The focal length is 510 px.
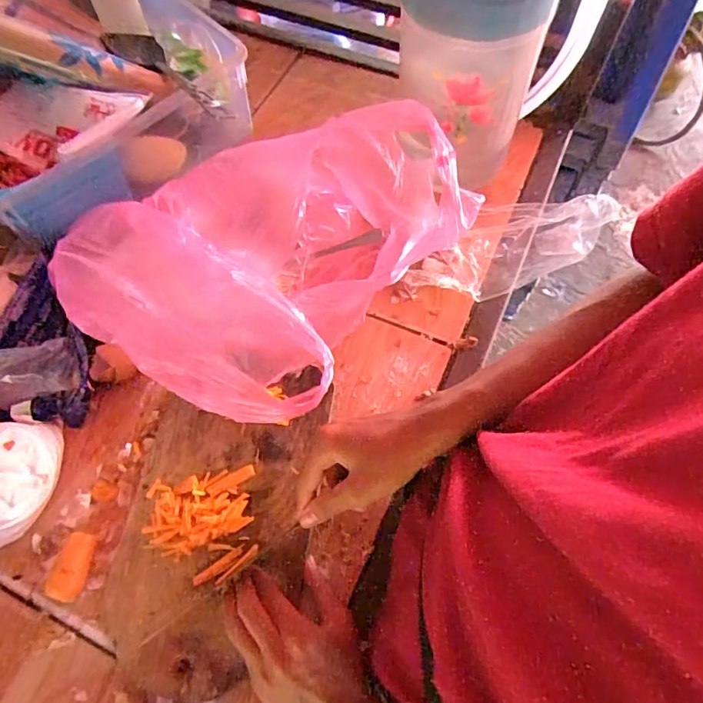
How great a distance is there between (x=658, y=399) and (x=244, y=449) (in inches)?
14.73

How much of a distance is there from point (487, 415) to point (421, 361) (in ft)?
0.600

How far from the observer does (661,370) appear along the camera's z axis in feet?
0.725

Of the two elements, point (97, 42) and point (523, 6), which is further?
point (97, 42)

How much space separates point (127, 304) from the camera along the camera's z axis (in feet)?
1.369

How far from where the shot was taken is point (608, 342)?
28.2 cm

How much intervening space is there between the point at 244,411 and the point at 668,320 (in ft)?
0.974

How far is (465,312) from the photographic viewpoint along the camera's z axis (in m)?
0.572

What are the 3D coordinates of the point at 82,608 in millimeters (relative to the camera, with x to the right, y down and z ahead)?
(-237, 226, 446)

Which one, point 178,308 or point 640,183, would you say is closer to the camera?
point 178,308

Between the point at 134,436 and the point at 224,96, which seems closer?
the point at 134,436

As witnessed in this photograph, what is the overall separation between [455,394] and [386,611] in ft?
0.624

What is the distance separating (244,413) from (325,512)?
10.3 centimetres

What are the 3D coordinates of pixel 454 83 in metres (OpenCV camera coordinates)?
(0.105, -0.271, 0.513)

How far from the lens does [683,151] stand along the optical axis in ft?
6.765

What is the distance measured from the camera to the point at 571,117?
2.307 ft

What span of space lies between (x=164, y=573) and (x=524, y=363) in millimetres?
353

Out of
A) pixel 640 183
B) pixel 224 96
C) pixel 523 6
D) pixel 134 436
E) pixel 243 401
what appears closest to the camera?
pixel 243 401

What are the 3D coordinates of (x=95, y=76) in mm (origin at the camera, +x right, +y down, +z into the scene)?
(-291, -313, 577)

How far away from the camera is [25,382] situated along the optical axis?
0.464 meters

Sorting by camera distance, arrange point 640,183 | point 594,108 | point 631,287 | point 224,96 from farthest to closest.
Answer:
point 640,183 > point 594,108 > point 224,96 > point 631,287

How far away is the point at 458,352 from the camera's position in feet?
1.833

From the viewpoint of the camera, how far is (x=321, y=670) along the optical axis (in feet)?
1.226
